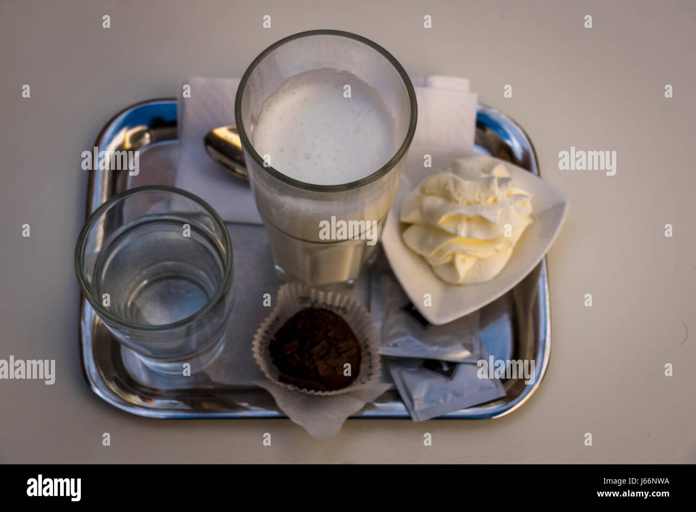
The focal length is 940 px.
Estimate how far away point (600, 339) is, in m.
0.492
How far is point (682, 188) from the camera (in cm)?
52.8
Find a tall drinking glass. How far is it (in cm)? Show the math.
Position in the image: (333, 172)
Endpoints: (320, 285), (328, 30)
Apparent span = √((328 - 320)² + (285 - 30)²) = 255 px
Actual span ≈ 11.3 cm
Distance = focal length · actual span / apparent span = 940 · 11.3 / 255 = 41.7 cm
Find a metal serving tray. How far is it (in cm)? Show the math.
Position in the image: (240, 401)
Endpoints: (83, 296), (546, 303)
Apparent span = √((546 - 83)² + (303 - 296)²) = 463 px
Actual span ≈ 23.6 cm
Distance = focal length · actual span / apparent span = 940 · 23.6 / 463 = 47.9 cm
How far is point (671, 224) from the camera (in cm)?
52.1
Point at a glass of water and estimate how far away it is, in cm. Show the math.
Position in the image: (159, 275)
Endpoints: (127, 192), (196, 370)
Apparent span = √((196 - 127)² + (370 - 192)²) = 191 px
Actual span ≈ 9.1 cm
Distance = focal length · actual span / apparent span = 940 · 9.1 / 191 = 44.8 cm
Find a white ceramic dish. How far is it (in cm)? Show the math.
Position in the image: (469, 293)
Endpoints: (394, 272), (566, 200)
Apparent span = √((566 - 394)² + (272 - 200)²) = 186 px
Actual span ≈ 9.4 cm
Distance = focal length · actual span / apparent span = 940 · 9.4 / 186 = 47.5 cm
